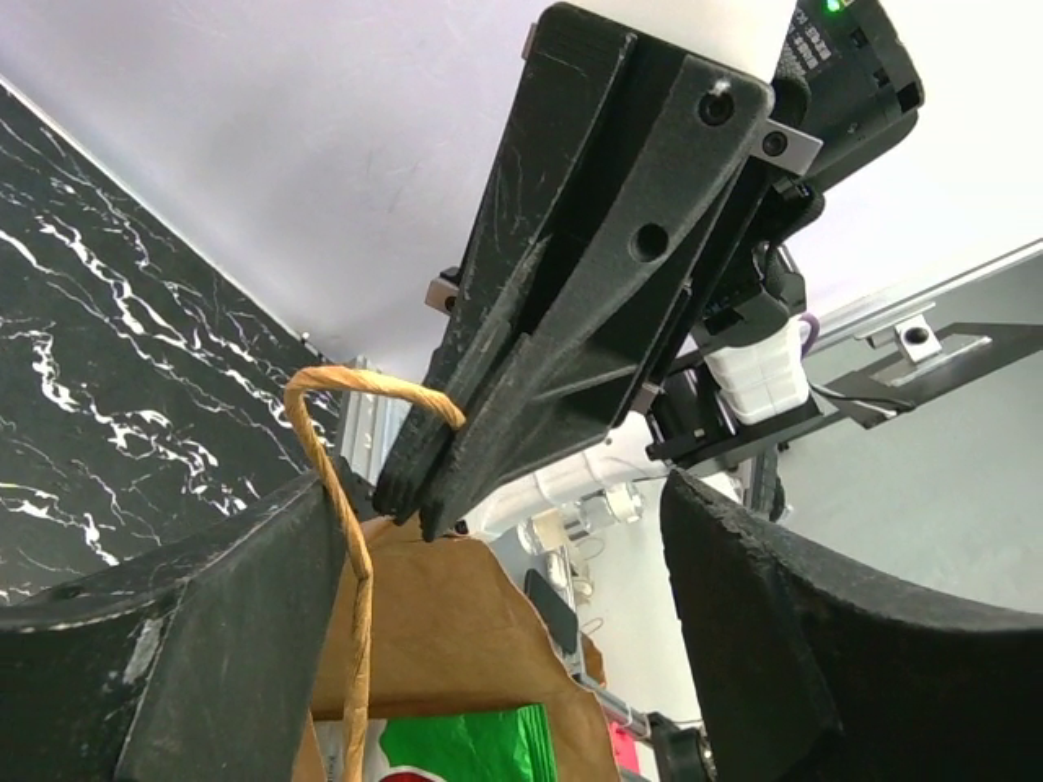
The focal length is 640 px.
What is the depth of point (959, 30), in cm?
58.7
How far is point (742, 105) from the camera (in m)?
0.140
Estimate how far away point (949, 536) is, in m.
2.684
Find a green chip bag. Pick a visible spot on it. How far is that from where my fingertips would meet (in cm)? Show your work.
Where the fingertips would meet: pixel (501, 477), depth: about 14.9 cm
Green chip bag: pixel (473, 742), depth: about 32.7 cm
Ahead = object depth - fingertip depth = 32.7 - 14.9 = 17.8 cm
Right of the fingertips: about -1.7 cm
Down from the fingertips: about 16.0 cm
Straight-line distance = sqrt(ahead^2 + right^2 + down^2) = sqrt(17.8^2 + (-1.7)^2 + 16.0^2) = 24.0 cm
